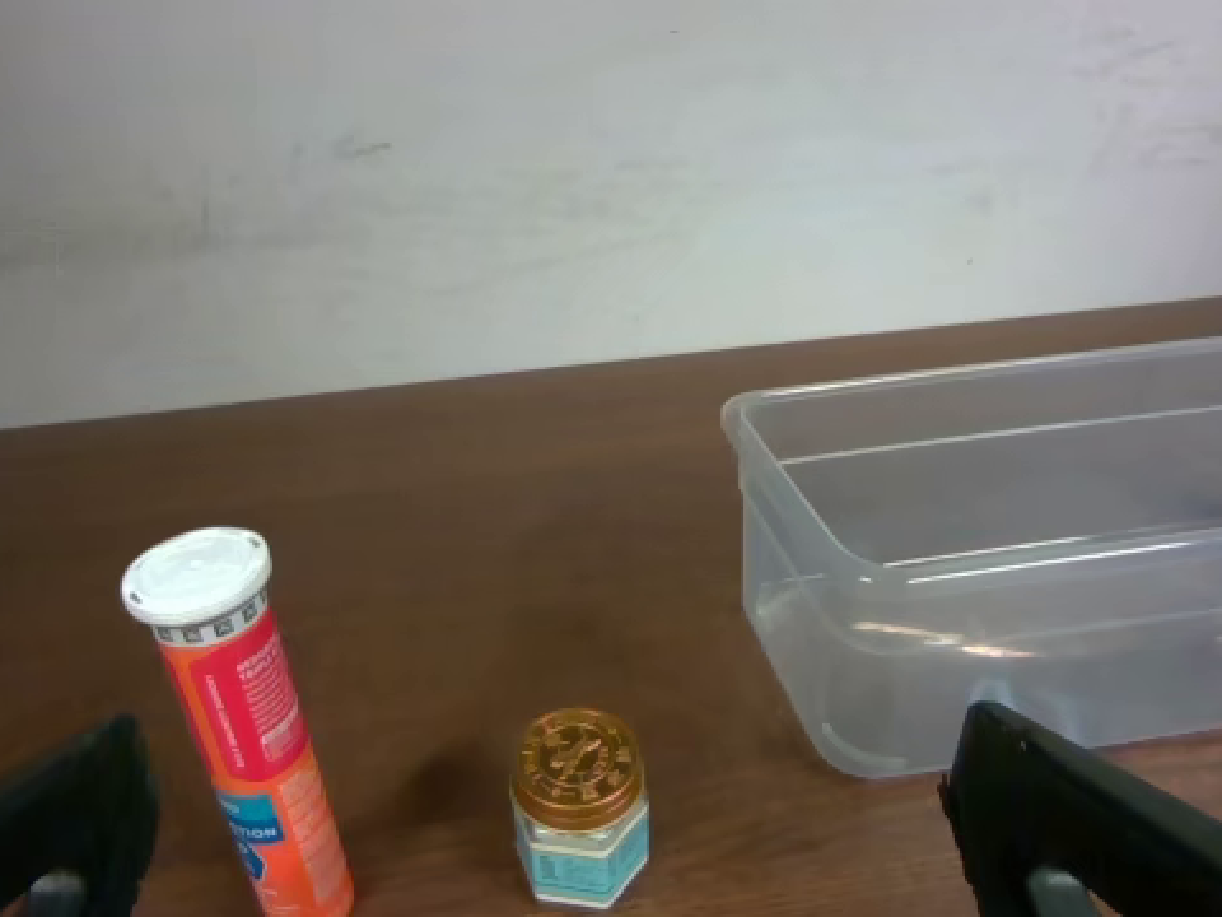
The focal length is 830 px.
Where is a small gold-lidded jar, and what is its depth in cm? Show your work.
Location: (576, 767)
Edge pixels: (515, 808), (645, 808)
Size in the image = 645 - 515 = 130 px
Actual size ~ 3.8 cm
Depth = focal length * actual size / size in the image = 830 * 3.8 / 130 = 24.3 cm
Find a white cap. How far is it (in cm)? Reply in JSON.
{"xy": [197, 574], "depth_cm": 19.7}
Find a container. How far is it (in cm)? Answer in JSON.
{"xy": [1093, 587], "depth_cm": 25.9}
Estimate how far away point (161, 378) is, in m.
0.600
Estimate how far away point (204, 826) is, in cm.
29.2
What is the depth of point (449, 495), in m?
0.482
